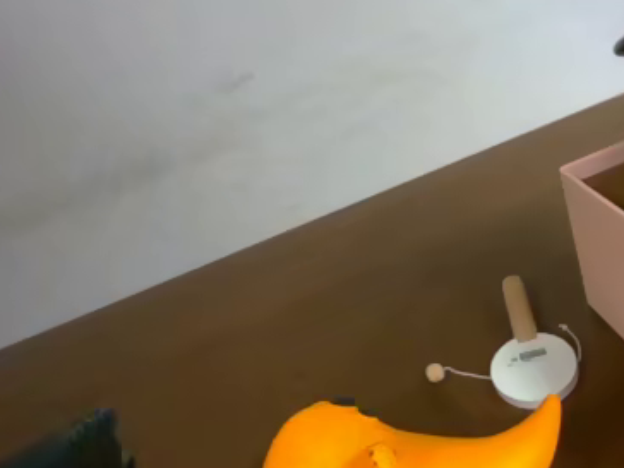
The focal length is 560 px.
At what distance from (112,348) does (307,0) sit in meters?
0.388

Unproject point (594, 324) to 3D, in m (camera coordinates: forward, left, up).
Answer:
(0.323, -0.175, -0.057)

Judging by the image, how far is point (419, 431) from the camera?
1.036 ft

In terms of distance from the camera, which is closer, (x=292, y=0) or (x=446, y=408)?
(x=446, y=408)

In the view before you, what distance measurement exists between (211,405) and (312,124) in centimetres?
30.7

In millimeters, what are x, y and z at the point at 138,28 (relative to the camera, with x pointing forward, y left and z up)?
(556, 161, 194)

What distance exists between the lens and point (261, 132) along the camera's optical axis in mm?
601

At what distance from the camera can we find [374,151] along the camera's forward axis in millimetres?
613

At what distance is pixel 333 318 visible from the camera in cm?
45.5

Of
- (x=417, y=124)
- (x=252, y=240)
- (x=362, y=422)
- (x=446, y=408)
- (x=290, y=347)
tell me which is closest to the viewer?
(x=362, y=422)

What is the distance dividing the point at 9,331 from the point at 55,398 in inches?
7.31

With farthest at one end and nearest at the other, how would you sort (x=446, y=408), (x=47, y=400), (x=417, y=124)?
(x=417, y=124)
(x=47, y=400)
(x=446, y=408)

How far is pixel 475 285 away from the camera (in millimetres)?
411

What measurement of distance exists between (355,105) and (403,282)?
0.224m

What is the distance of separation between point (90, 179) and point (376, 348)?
0.374m

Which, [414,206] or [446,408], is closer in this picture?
[446,408]

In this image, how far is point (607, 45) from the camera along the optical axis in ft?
1.878

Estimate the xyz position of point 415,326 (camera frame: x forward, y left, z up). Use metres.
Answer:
(0.400, -0.076, -0.068)

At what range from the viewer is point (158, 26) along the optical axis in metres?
0.556

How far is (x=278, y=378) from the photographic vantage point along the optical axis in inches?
16.53

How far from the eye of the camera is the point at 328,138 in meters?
0.605

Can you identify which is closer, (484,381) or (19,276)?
(484,381)

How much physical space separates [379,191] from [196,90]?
0.220 metres
